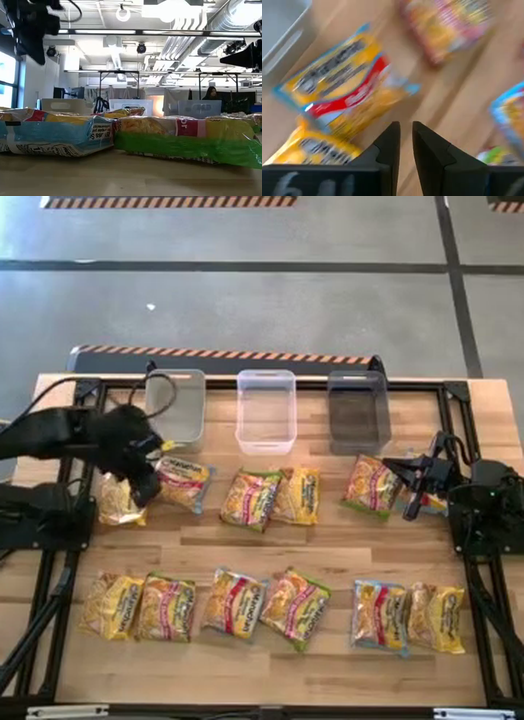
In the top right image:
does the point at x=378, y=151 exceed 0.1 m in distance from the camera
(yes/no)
no
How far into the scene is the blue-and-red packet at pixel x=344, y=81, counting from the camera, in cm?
21.0 cm
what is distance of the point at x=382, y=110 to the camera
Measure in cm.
22.5 cm
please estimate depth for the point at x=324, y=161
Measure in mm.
196 mm
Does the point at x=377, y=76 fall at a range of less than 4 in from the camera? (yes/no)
no
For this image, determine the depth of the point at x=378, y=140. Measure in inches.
3.0 in
